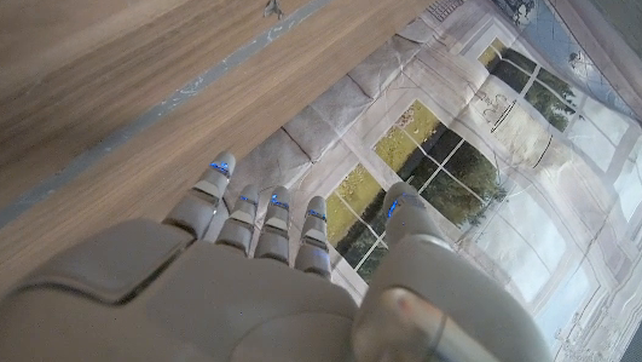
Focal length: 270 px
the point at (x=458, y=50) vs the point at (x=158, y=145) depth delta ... 43 centimeters.
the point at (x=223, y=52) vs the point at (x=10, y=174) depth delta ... 7 centimeters.
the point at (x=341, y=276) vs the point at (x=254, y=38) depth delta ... 25 centimeters.
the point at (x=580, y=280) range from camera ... 59 centimeters.
